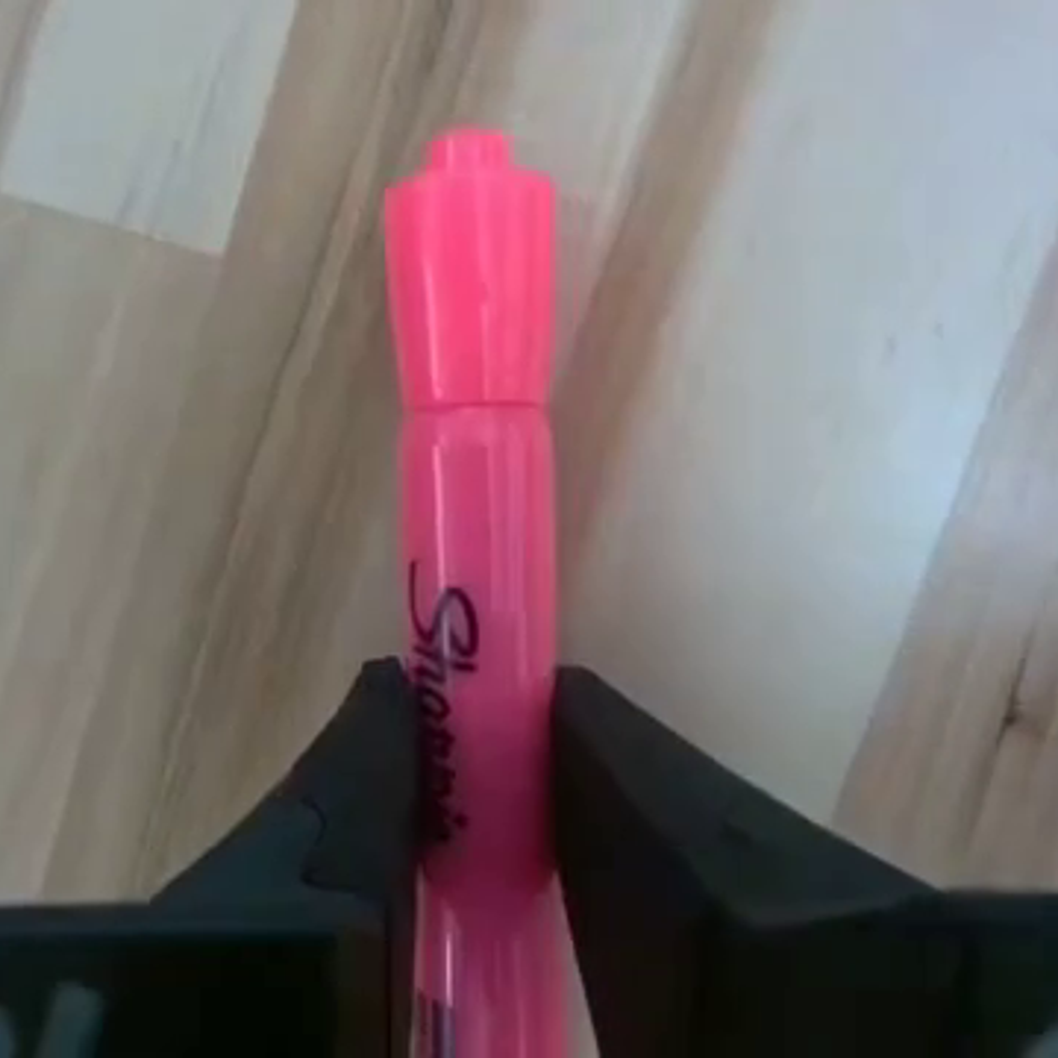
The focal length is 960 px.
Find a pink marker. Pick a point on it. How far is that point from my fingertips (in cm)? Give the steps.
Where the fingertips would meet: pixel (482, 694), depth ≈ 10.9 cm
Pink marker: pixel (474, 210), depth ≈ 9.2 cm
Ahead = object depth − fingertip depth = 9.2 − 10.9 = -1.7 cm
Right of the fingertips ≈ -0.2 cm
Down from the fingertips ≈ -5.0 cm
Total distance = √(ahead² + right² + down²) = √((-1.7)² + (-0.2)² + (-5.0)²) = 5.3 cm
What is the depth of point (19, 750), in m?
0.119
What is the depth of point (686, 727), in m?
0.101
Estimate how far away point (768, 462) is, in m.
0.098
